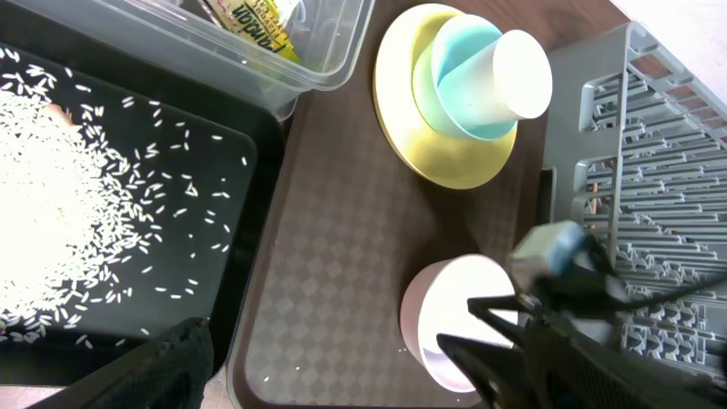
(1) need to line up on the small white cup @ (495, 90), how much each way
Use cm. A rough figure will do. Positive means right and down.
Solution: [11, -2]
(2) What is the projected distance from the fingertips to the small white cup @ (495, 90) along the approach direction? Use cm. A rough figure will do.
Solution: 24
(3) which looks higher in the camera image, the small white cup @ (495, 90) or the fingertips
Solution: the small white cup @ (495, 90)
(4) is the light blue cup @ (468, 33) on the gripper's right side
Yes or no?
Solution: yes
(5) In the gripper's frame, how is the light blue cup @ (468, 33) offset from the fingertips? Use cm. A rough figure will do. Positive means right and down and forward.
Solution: [10, -7, 32]
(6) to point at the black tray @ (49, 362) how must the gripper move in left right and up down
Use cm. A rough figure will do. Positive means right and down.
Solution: [-19, 11]
